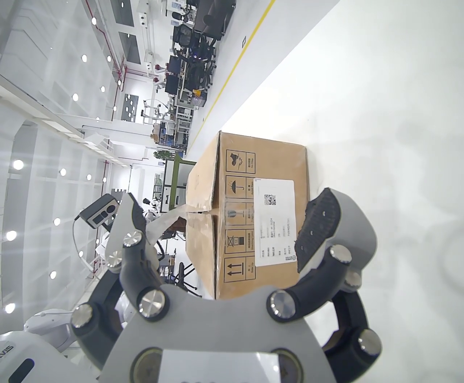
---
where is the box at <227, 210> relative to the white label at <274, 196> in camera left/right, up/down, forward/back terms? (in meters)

0.072 m left, 0.019 m down and 0.025 m back.

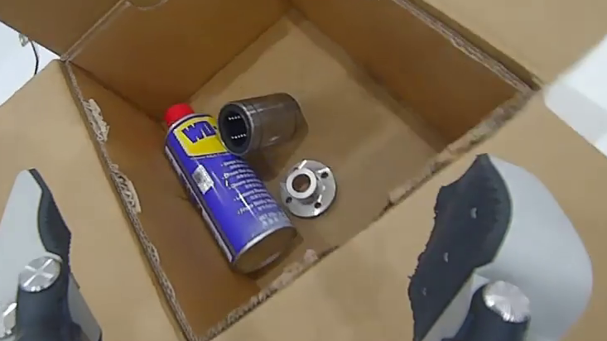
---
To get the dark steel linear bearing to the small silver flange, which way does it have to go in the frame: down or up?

Down.

